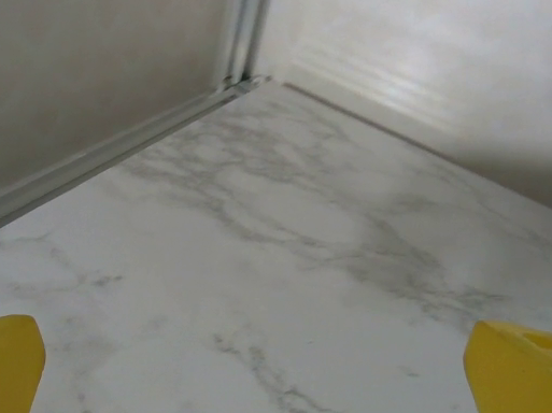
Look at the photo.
### Is the surface at 342,2 less than 70 cm out from the lens? (yes/no)
yes

### I want to know how far the surface at 420,117 is from the surface at 4,193.
41.5 cm

### Which is further into the scene, the surface at 161,375 or the surface at 221,90?
The surface at 221,90 is further away.

### The surface at 270,153 closer than 20 cm to the lens? (yes/no)
no

### Figure out whether the surface at 4,193 or the surface at 117,307 is nearer the camera.
Pretty sure it's the surface at 117,307.

### What depth does the camera see the surface at 420,117 at?
48.4 cm or so.

